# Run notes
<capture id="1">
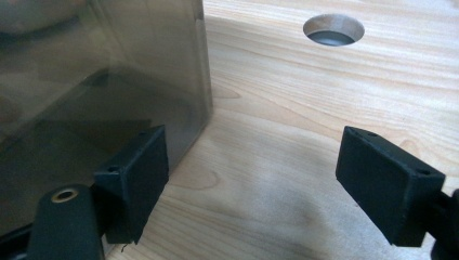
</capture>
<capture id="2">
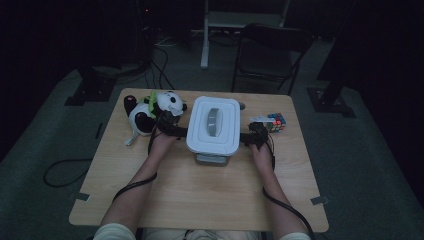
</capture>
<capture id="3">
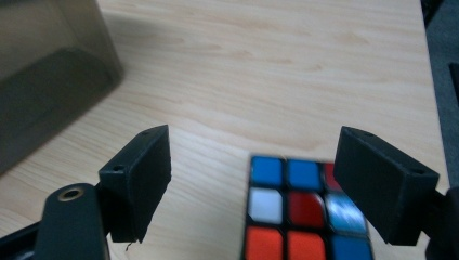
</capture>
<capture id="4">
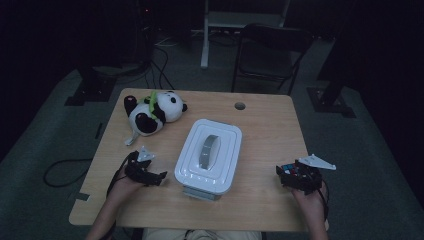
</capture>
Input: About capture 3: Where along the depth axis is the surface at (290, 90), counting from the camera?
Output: Approximately 23.4 cm.
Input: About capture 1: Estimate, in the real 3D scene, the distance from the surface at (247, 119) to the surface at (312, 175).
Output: Approximately 5.4 cm.
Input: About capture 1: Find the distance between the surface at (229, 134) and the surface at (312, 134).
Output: Around 5.1 cm, point to point.
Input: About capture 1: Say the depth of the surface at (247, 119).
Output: Looks like 15.5 cm.
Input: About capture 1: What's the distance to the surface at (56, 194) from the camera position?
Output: Approximately 6.0 cm.
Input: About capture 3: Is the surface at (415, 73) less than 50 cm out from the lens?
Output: yep
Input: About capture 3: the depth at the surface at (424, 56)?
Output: Its depth is about 25.5 cm.
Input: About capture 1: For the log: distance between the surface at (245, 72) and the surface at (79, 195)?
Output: They're about 14.7 cm apart.
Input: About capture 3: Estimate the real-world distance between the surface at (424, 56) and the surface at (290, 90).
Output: Straight line: 15.9 cm.
